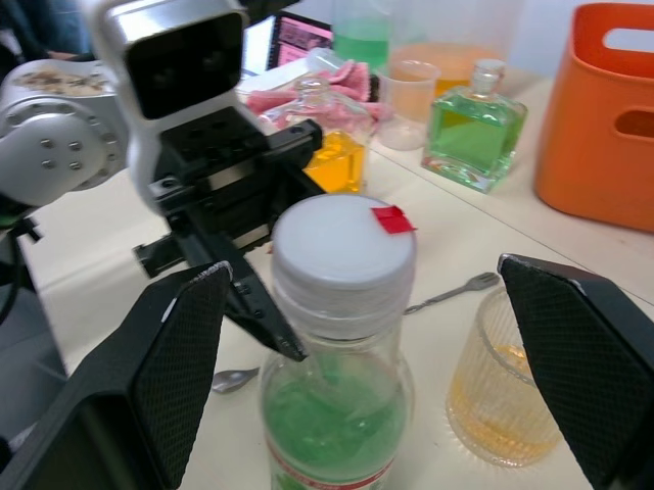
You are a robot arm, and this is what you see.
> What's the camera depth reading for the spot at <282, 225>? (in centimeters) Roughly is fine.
10
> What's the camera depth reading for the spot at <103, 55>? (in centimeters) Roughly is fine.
13
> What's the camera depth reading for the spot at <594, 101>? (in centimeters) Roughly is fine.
33
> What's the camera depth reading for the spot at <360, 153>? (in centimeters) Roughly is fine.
38
